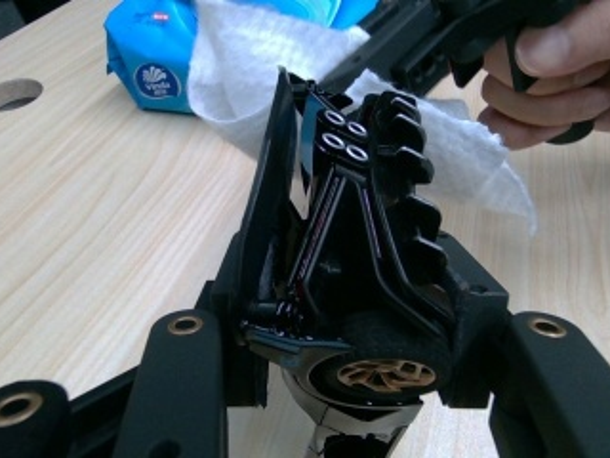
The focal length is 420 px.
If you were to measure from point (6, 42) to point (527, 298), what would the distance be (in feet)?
1.63

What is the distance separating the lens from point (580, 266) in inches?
9.27

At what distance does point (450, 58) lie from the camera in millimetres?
122

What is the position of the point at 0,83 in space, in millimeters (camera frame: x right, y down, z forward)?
(-262, -126, 353)

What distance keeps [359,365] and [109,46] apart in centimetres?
30.6

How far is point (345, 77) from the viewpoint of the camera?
0.11 m

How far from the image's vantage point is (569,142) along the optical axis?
0.19m

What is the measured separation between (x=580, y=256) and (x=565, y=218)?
0.096ft

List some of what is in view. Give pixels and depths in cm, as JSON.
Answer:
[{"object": "black toy car", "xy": [347, 218], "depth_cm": 7.3}]

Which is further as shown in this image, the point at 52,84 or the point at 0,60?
the point at 0,60

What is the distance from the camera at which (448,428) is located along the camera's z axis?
0.18 metres

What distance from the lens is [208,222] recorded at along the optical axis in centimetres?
25.4

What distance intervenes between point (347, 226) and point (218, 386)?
3.4 cm

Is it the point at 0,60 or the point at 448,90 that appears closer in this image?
the point at 448,90

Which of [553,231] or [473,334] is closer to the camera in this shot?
[473,334]

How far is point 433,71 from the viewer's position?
0.12 meters

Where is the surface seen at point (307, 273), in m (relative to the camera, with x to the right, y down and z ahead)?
(0.000, 0.008, 0.071)

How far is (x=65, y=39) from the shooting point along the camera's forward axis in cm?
40.3
